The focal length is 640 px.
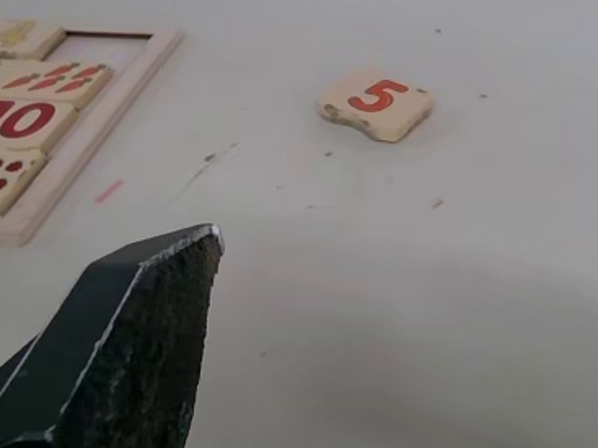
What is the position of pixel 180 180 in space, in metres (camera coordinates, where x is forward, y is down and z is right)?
(0.197, -0.013, -0.035)

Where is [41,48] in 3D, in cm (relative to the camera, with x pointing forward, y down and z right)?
(25.9, -7.0, -10.1)

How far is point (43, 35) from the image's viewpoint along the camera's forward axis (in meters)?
0.266

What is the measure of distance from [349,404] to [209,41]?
0.580 feet

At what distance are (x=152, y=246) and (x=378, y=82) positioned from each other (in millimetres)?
149

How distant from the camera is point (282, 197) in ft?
0.613

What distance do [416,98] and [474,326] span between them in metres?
0.094

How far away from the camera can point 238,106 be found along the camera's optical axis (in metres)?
0.225

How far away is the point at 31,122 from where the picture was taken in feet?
0.717

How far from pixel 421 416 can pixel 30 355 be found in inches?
3.37

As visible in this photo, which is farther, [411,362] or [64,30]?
[64,30]

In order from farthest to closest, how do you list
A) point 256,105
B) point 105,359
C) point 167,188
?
point 256,105
point 167,188
point 105,359

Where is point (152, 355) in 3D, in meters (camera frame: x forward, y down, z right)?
(0.076, 0.015, -0.017)

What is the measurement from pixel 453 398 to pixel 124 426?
0.266 ft

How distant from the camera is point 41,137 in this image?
0.211 metres

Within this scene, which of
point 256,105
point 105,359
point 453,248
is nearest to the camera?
point 105,359

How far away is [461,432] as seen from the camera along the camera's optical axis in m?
0.125

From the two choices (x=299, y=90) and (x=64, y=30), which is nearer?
(x=299, y=90)

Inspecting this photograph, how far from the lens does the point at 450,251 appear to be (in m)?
0.163

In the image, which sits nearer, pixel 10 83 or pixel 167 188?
pixel 167 188

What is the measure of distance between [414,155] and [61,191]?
0.107 metres

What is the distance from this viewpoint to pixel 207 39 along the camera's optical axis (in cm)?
26.2

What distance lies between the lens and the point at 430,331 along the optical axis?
0.473 ft
